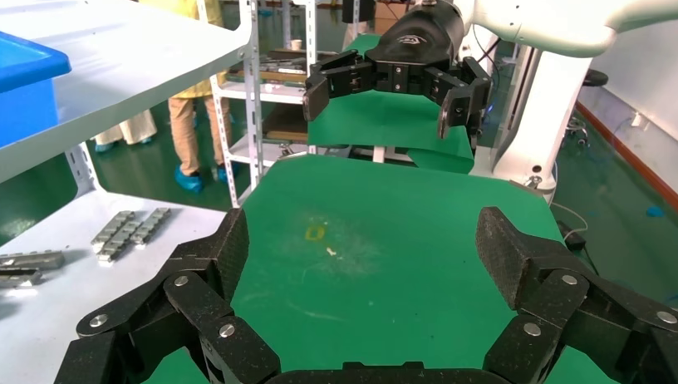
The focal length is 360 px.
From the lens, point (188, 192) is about 2.12 meters away.
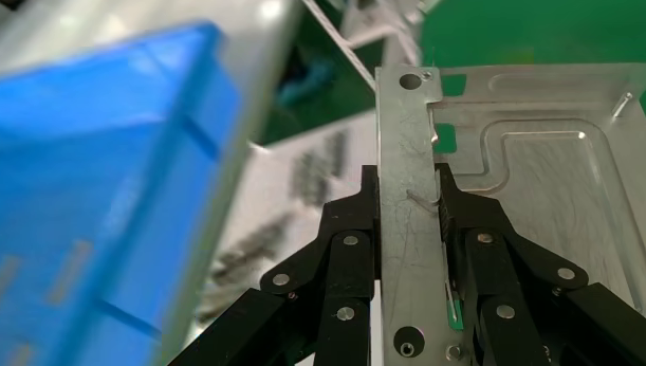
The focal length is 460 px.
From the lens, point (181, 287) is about 0.28 meters away.
